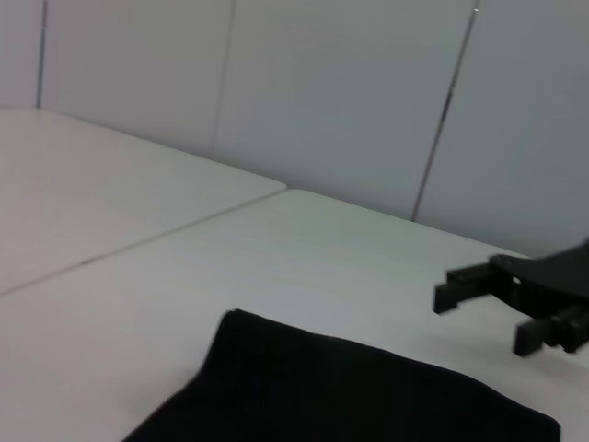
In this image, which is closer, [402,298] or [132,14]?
[402,298]

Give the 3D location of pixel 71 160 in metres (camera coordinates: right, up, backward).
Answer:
(-0.307, 0.091, -0.800)

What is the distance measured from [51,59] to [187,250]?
2.133ft

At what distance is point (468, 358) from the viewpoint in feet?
1.590

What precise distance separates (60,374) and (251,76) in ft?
2.145

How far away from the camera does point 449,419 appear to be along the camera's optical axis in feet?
1.253

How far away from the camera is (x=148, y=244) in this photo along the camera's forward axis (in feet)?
1.919

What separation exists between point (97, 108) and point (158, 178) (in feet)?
1.071

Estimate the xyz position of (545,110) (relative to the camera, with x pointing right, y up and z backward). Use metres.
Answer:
(0.341, 0.151, -0.752)

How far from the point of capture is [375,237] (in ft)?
2.444

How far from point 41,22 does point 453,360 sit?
0.924 m

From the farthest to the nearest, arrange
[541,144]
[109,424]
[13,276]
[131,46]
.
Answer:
[131,46] → [541,144] → [13,276] → [109,424]

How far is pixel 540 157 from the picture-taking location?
0.769 m

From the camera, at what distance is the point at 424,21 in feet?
2.573

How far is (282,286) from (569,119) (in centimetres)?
46.8

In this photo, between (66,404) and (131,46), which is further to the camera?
(131,46)

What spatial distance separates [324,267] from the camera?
615 millimetres

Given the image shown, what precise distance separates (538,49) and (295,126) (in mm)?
361

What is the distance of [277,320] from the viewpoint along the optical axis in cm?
48.2

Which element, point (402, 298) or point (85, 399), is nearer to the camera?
point (85, 399)

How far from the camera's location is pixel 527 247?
80.3 centimetres

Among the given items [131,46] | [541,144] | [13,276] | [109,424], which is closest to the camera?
[109,424]

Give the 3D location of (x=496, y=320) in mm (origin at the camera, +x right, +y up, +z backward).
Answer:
(209, -97, -566)
